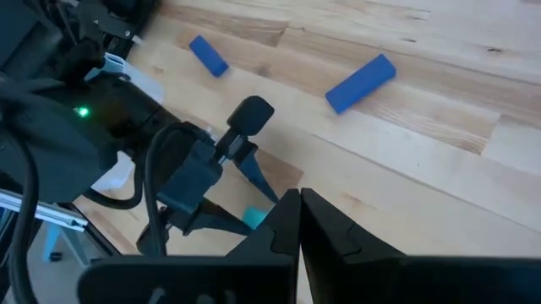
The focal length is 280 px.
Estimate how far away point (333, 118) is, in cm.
31.6
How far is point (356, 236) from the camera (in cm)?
6.7
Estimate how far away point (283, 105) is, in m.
0.347
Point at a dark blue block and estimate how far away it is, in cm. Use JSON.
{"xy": [376, 73], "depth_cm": 29.4}
